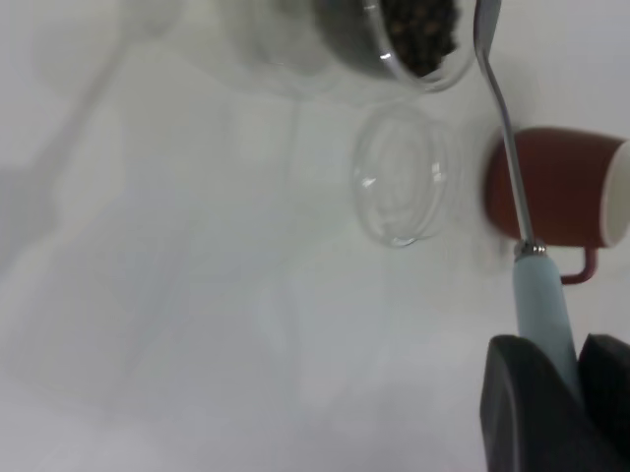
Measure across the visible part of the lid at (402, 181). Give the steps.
True size ≈ 9.1 cm
Endpoints: (395, 246), (412, 105)
Size in pixels = √((412 − 395)² + (246 − 105)²) = 142 px
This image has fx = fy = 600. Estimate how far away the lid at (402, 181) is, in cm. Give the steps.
Depth = focal length × true size / size in pixels = 600 × 9.1 / 142 = 38.5 cm
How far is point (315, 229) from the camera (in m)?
0.337
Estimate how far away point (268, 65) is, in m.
0.294
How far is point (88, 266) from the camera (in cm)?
24.3
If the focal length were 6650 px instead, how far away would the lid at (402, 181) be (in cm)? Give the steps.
Depth = focal length × true size / size in pixels = 6650 × 9.1 / 142 = 426.2 cm
